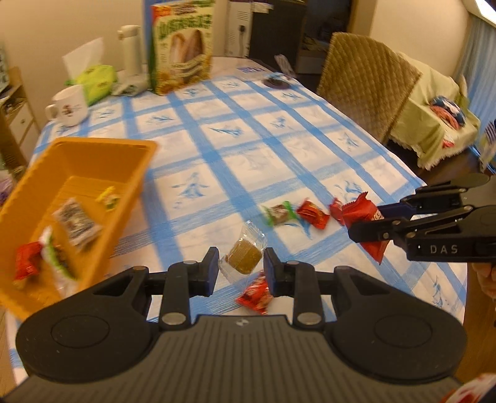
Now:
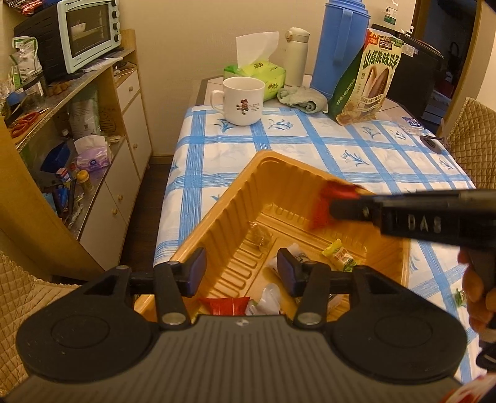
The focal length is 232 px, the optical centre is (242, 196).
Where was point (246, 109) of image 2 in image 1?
[71, 112]
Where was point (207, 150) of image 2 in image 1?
hidden
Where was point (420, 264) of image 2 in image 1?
[208, 190]
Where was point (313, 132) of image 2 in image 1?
[129, 110]
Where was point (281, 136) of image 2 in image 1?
[100, 123]
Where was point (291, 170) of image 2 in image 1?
[71, 145]
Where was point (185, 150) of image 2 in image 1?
[33, 158]
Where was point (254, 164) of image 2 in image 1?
[47, 150]
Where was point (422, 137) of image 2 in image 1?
[264, 80]
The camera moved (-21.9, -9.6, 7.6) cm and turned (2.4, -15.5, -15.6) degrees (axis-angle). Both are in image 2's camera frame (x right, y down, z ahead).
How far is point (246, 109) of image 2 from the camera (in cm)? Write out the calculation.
Match in image 1: (71, 112)
Lens distortion: too large to triangulate
Depth by eye ≈ 41.5 cm
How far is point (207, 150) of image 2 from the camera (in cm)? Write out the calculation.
Match in image 1: hidden, so can't triangulate
Depth by eye ≈ 39.2 cm
